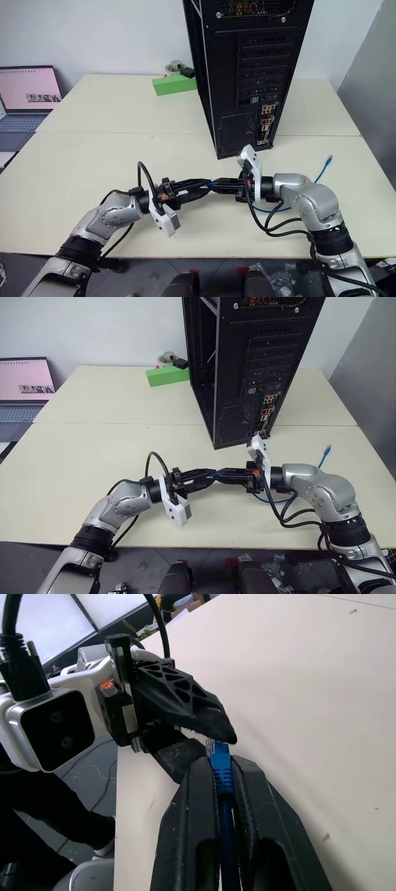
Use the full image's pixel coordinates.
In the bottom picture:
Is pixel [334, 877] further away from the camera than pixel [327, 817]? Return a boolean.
false
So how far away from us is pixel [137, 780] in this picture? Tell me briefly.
Roughly 269 mm from the viewpoint.
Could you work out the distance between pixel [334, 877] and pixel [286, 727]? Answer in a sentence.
That's roughly 126 mm.
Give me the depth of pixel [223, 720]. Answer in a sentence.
The camera is 105 mm from pixel [223, 720].
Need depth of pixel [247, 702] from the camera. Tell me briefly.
Roughly 275 mm from the viewpoint.
